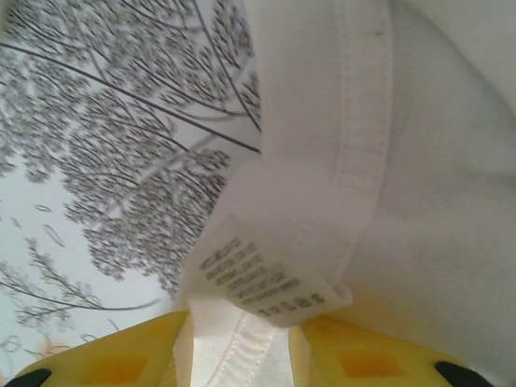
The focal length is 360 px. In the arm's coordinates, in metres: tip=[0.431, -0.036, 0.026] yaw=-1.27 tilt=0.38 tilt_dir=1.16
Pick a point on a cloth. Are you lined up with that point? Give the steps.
Cloth: pixel (387, 181)
Spot straight below the gripper: (245, 319)
Error right in the image ≈ 0.033 m
Error up in the image ≈ 0.038 m
Image right, in the arm's axes = (cos(yaw), sin(yaw)) = (cos(-1.27), sin(-1.27)) = (0.296, -0.955)
Image up, in the arm's axes = (-sin(yaw), cos(yaw)) = (0.955, 0.296)
Move = error right · image right + error up · image up = 0.033 · (0.296, -0.955) + 0.038 · (0.955, 0.296) = (0.046, -0.020) m
New position = tip + move = (0.431, -0.036) + (0.046, -0.020) = (0.477, -0.056) m
Distance to move = √(0.046² + (-0.020)²) = 0.050 m
Lined up (within 0.02 m)? 0.050 ≥ 0.02, so no
